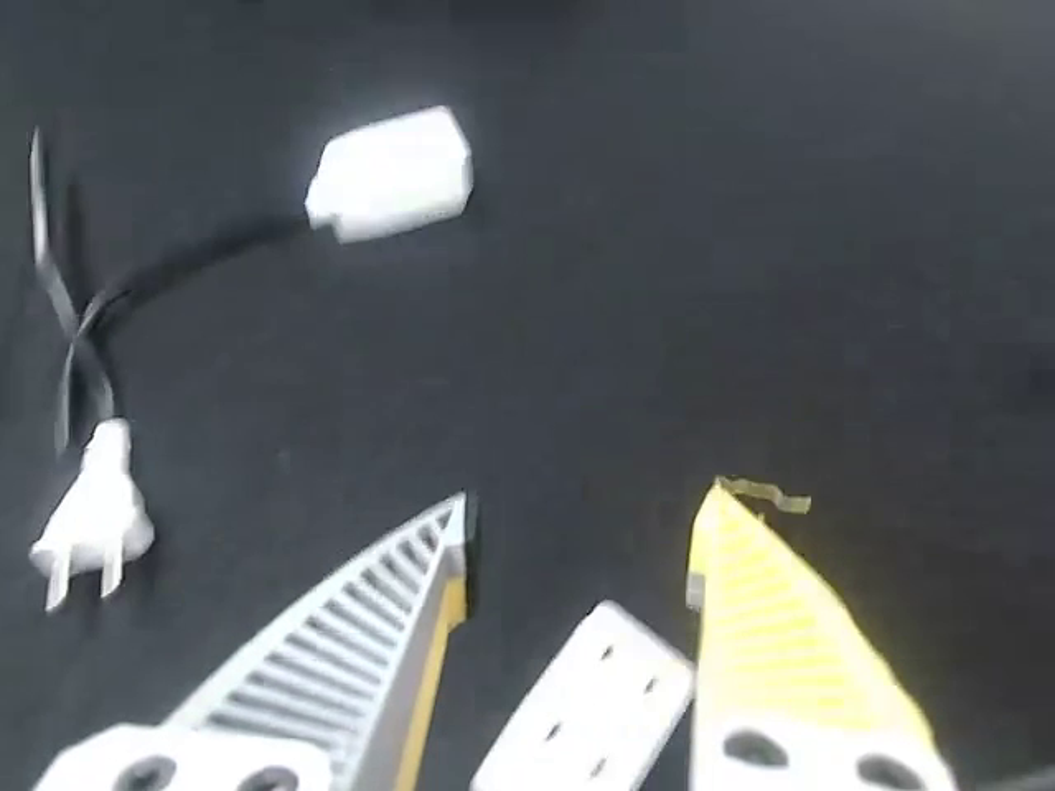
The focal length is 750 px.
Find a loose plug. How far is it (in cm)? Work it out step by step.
Location: (91, 528)
Opposite edges: (60, 501), (147, 548)
Apparent size = √((147 - 60)² + (548 - 501)²) = 99 px
Actual size ≈ 2.6 cm
Distance from the camera = focal length · actual size / apparent size = 750 · 2.6 / 99 = 19.7 cm
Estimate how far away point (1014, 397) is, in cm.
26.1
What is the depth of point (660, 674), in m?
0.191
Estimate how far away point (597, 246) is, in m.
0.285
